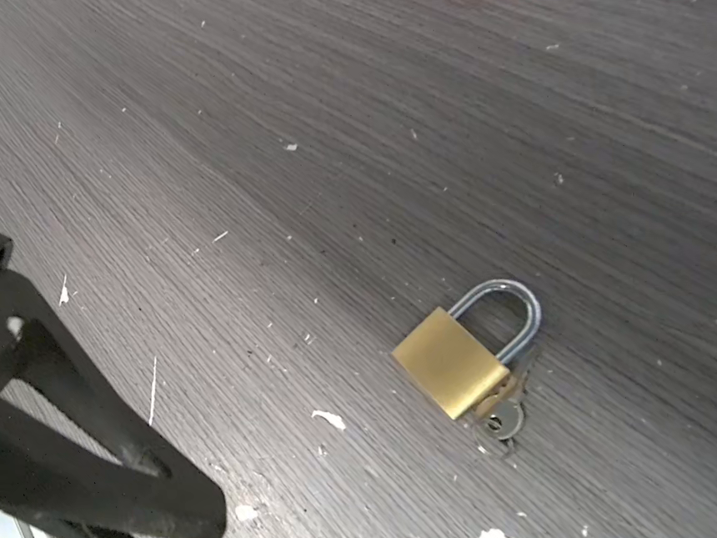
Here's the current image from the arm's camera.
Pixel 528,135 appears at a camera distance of 273 mm.
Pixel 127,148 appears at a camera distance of 357 mm.
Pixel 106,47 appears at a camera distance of 391 mm.
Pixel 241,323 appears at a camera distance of 294 mm.
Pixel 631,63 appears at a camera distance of 268 mm.
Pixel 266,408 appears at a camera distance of 276 mm.
